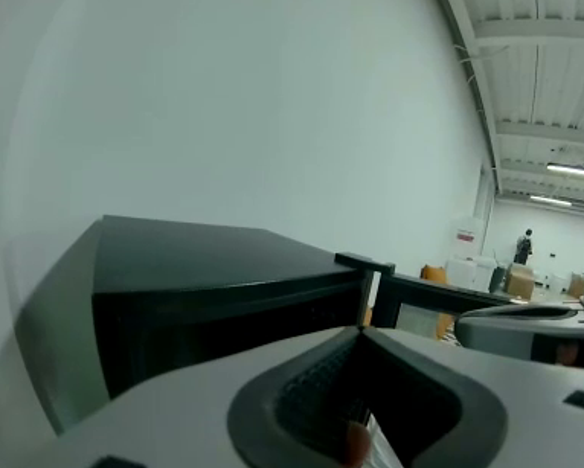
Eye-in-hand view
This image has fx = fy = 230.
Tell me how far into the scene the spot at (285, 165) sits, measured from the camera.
Around 63.6 cm.
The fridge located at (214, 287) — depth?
Around 20.7 cm.
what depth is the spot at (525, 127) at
Around 191.9 cm.
